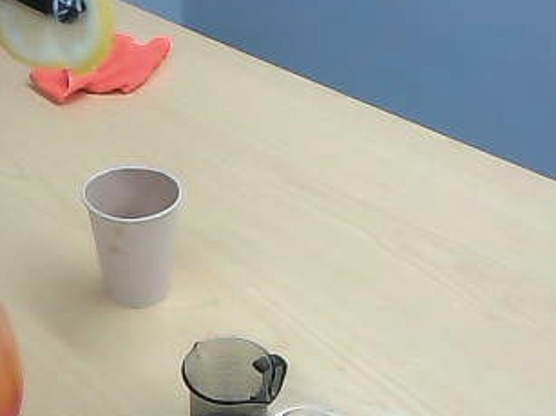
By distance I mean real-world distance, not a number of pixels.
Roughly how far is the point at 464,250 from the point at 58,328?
35.7 centimetres

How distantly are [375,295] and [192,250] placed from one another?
0.164 metres

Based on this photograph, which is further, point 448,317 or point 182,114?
point 182,114

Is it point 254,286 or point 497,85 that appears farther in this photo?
point 497,85

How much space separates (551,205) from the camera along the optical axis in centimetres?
80.9

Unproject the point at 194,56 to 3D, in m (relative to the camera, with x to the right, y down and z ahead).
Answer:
(-0.108, -0.195, 1.069)

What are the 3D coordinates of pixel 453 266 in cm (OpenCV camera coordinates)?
(15.2, 5.1, 71.9)

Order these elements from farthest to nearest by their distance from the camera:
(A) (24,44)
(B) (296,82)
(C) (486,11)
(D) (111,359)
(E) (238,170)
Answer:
(C) (486,11), (B) (296,82), (E) (238,170), (D) (111,359), (A) (24,44)

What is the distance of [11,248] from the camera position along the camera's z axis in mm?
708

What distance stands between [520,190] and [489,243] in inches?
4.11

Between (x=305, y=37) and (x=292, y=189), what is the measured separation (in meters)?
1.389

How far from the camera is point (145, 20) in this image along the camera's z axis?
3.833 ft

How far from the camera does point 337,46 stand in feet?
6.813

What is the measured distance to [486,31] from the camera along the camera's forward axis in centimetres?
179.6

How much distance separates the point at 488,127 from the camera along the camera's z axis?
1.900 m

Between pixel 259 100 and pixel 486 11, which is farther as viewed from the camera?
pixel 486 11

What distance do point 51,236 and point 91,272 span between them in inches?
2.61

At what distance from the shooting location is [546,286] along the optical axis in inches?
27.61

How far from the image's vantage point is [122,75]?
0.976 m

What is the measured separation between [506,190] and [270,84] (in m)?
0.326

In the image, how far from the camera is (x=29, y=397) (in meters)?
0.567

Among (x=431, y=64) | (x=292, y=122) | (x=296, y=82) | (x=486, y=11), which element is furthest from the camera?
(x=431, y=64)

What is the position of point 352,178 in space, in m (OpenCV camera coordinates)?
(0.075, -0.030, 0.834)
